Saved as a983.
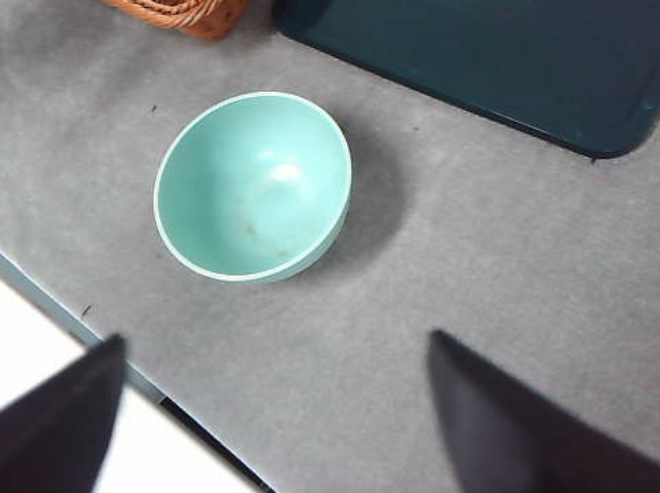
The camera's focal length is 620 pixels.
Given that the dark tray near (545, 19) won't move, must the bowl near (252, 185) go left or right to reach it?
right

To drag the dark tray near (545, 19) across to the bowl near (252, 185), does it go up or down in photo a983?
down

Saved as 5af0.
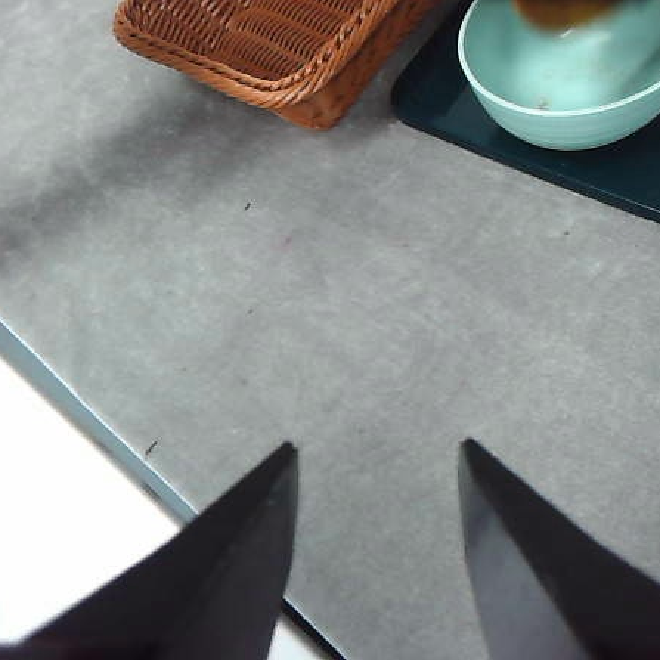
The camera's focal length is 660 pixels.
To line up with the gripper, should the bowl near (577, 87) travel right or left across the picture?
left

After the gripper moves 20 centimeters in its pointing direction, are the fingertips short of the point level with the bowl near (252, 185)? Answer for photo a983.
yes

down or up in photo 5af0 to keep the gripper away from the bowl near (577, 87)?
down

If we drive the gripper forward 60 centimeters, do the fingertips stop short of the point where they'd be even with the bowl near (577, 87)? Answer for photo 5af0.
no

